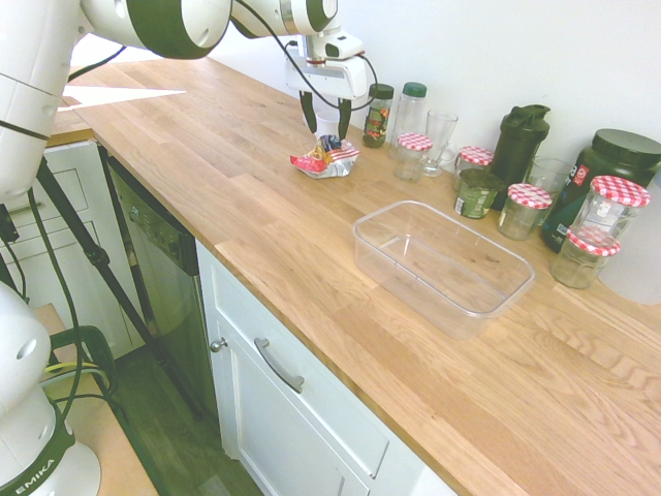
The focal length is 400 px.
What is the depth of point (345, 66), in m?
0.759
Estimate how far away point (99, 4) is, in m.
0.322
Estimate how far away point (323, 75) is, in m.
0.814
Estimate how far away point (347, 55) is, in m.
0.745
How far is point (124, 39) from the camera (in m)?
0.352
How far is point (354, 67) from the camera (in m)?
0.761
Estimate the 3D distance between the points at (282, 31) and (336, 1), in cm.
10.8
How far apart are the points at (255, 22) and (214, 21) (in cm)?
38.7
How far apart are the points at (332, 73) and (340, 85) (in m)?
0.029
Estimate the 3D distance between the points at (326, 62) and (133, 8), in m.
0.518
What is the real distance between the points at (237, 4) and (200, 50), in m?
0.347
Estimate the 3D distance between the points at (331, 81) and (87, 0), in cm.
54.2
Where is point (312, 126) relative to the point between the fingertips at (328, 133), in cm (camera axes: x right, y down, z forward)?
-3.8, -1.9, 0.9
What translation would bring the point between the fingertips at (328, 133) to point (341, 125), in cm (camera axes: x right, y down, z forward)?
2.7, -0.3, -5.3
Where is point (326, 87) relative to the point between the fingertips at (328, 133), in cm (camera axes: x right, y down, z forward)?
-0.4, -7.0, -9.2
